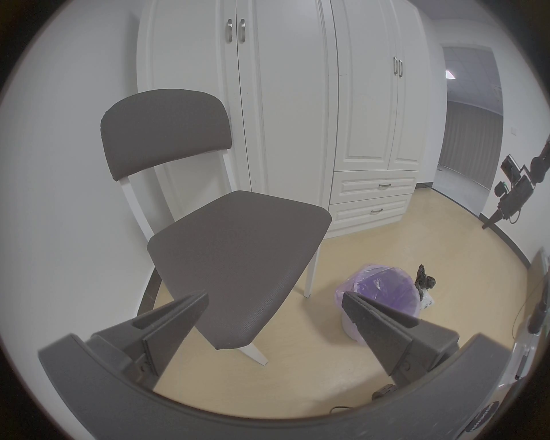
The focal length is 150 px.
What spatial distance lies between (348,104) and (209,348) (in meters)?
1.166

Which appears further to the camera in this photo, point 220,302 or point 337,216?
point 337,216

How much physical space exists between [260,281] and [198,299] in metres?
0.149

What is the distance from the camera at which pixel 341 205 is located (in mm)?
795

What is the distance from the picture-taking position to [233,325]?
0.161 metres

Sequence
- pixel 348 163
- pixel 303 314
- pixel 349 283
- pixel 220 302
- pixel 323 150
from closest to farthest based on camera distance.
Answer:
pixel 220 302
pixel 349 283
pixel 303 314
pixel 323 150
pixel 348 163

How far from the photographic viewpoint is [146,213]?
0.669 m

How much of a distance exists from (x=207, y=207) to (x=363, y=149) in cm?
75.7

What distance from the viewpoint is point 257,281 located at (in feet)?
0.715

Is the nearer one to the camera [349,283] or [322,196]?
[349,283]

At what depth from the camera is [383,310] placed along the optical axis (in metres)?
0.057

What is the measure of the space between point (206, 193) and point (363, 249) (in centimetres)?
93.1

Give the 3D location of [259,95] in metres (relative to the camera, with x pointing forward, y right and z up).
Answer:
(0.444, -0.056, 0.462)

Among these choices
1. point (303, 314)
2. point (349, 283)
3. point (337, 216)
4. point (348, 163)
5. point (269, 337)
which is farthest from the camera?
point (337, 216)

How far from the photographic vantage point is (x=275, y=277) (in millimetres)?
224

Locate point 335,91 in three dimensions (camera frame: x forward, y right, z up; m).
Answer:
(0.469, 0.253, 0.537)

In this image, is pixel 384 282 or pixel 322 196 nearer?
pixel 384 282

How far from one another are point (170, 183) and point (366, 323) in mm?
724

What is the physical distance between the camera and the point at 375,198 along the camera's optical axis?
81.8 centimetres

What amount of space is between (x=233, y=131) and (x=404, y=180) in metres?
1.090

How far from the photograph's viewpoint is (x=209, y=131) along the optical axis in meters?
0.401

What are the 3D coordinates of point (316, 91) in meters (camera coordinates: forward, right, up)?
(0.463, 0.170, 0.518)

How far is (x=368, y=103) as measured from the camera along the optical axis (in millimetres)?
508
